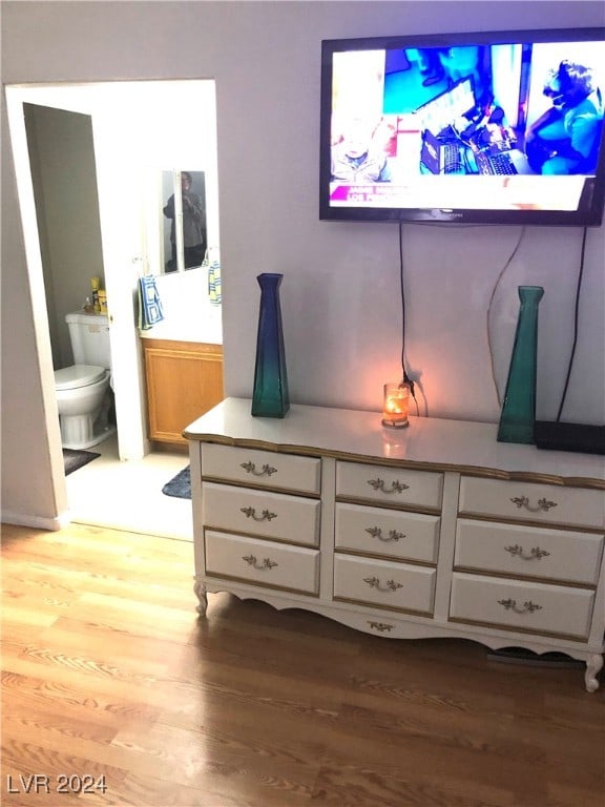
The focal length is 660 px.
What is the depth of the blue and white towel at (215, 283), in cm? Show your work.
Edges: (214, 261), (215, 305)
Physical size ≈ 26.8 cm
Apparent size = √((215 − 214)² + (305 − 261)²) = 44 px
Distance from the camera = focal length × physical size ÷ apparent size = 660 × 26.8 ÷ 44 = 402.0 cm
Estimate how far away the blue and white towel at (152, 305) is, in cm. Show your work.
Edges: (149, 275), (151, 329)
Physical size ≈ 30.1 cm
Apparent size = √((151 − 149)² + (329 − 275)²) = 54 px
Distance from the camera = focal length × physical size ÷ apparent size = 660 × 30.1 ÷ 54 = 367.9 cm
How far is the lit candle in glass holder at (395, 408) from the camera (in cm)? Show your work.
Edges: (396, 383), (394, 428)
Physical size ≈ 16.1 cm
Apparent size = √((396 − 394)² + (428 − 383)²) = 45 px
Distance from the camera = focal length × physical size ÷ apparent size = 660 × 16.1 ÷ 45 = 236.1 cm
